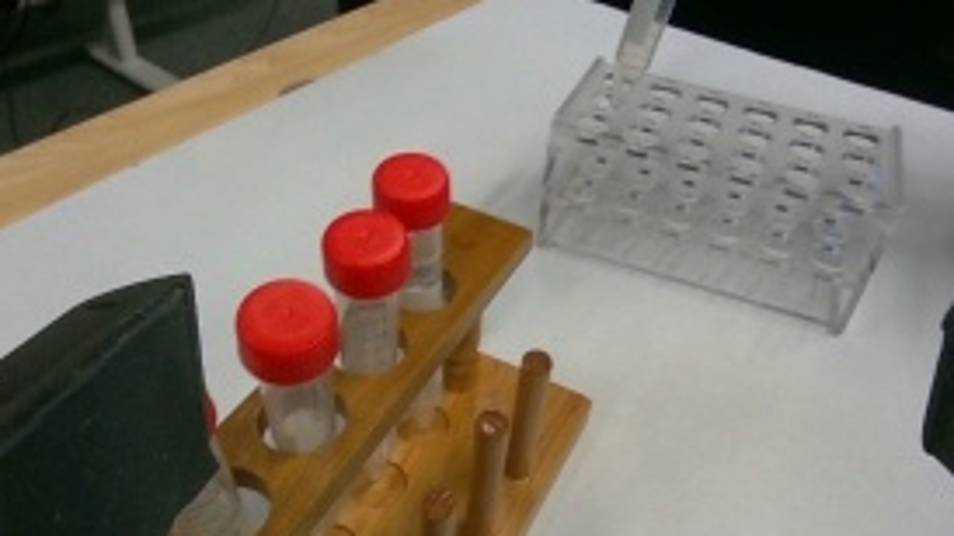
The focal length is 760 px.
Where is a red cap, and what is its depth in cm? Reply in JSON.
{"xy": [287, 311], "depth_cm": 15.8}
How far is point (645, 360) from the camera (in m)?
0.337
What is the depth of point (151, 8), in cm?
205.0
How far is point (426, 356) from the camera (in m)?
0.215
